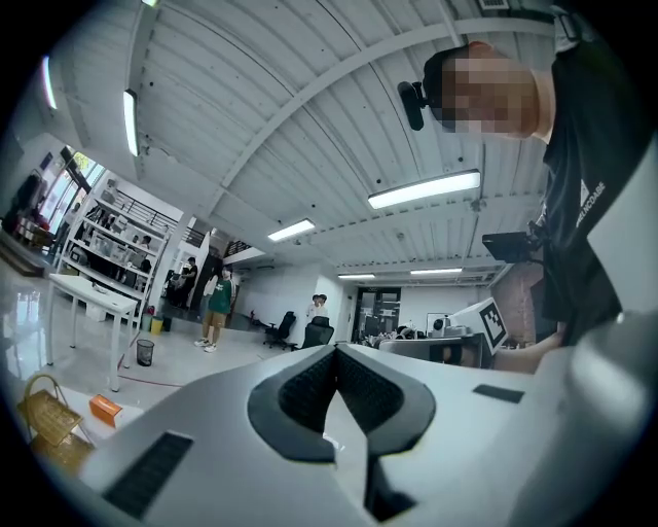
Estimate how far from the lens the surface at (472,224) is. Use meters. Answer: 2.00 meters
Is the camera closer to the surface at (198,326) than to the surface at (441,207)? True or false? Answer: false
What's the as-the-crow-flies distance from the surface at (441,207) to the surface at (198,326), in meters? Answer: 5.21 meters
